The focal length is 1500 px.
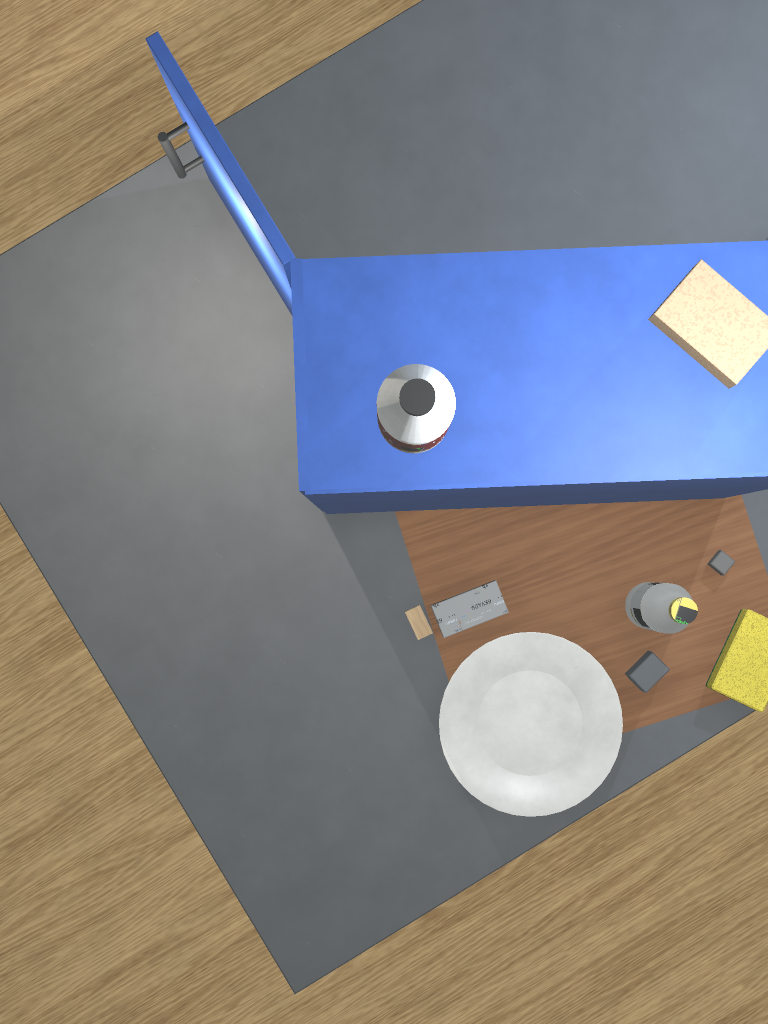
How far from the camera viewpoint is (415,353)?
140.7 centimetres

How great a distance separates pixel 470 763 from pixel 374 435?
0.64m

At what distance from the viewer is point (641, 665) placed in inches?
74.05

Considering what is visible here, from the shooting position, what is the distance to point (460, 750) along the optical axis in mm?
1903

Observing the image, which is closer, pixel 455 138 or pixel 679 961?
pixel 455 138

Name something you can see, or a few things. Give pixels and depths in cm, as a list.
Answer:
- plate [530,724]: 191.2 cm

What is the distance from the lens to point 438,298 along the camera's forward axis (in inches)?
55.48

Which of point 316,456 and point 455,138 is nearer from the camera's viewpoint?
point 316,456

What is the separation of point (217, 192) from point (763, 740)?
1.41m

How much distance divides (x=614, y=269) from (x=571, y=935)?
1.57m

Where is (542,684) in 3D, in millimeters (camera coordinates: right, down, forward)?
(202, 220, 1914)

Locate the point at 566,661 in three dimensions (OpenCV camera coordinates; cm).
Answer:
(23.2, 19.0, 190.8)

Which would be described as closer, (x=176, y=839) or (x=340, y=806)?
(x=340, y=806)

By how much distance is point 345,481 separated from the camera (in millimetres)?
1403

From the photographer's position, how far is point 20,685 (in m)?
2.65

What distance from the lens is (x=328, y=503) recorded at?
5.297 ft

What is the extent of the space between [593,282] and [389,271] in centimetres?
19.2

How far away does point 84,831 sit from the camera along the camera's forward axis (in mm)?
2646
